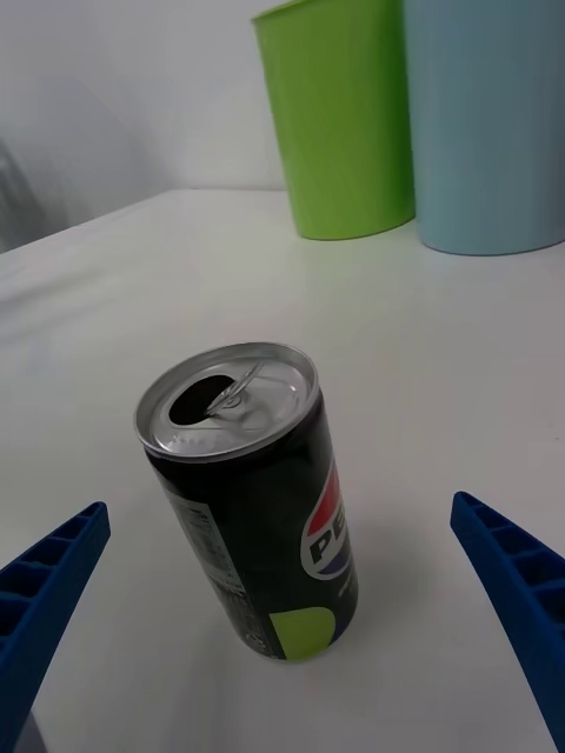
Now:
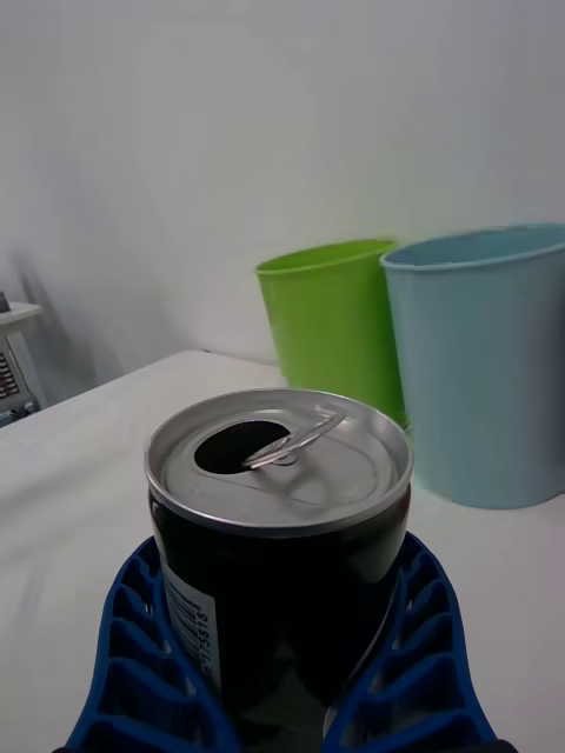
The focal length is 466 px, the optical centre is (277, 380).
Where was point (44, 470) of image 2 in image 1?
[32, 283]
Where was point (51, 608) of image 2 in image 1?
[57, 364]
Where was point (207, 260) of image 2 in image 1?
[189, 69]
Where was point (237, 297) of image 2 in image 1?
[224, 110]
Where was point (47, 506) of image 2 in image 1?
[40, 304]
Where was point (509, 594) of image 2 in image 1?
[521, 302]
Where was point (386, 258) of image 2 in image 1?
out of view
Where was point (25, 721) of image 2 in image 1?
[46, 430]
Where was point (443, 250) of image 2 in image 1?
out of view
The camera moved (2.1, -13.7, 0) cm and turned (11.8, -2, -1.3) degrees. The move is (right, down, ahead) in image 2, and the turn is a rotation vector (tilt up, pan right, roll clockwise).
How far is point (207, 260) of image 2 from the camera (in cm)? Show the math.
Same point in image 1: (189, 69)
Lens distortion: too large to triangulate
Depth ≈ 88.5 cm
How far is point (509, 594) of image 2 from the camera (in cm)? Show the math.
Same point in image 1: (521, 302)
Lens distortion: small
Without the rotation = (521, 302) rotated by (-11.8, 2, 1.3) degrees = (540, 404)
Disparity in y = 404 − 594 = -190 px
Pixels from centre = 404 − 380 = 24 px
Depth = (focal length × move down − pixels from centre × move ahead) ÷ disparity = (466 × (-13.7) − 24 × 0) ÷ (-190) = (-6384.2 − 0) ÷ (-190) = -6384.2 ÷ (-190) = 33.6 cm
